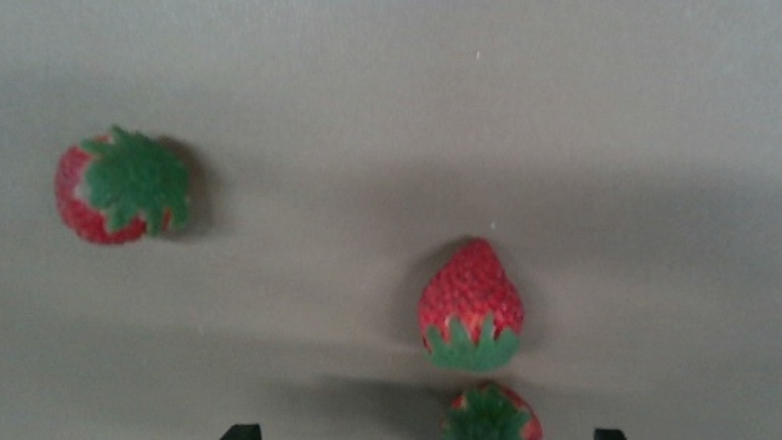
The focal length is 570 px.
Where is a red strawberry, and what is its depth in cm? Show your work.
Pixel: (469, 307)
Opposite edges: (444, 266), (494, 367)
Apparent span = √((494 - 444)² + (367 - 266)²) = 113 px
Physical span ≈ 3.3 cm
Distance = focal length × physical span / apparent span = 570 × 3.3 / 113 = 16.6 cm
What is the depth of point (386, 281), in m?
0.179
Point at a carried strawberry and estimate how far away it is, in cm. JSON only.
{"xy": [491, 430], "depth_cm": 17.4}
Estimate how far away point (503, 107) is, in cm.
16.6
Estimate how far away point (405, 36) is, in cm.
16.0
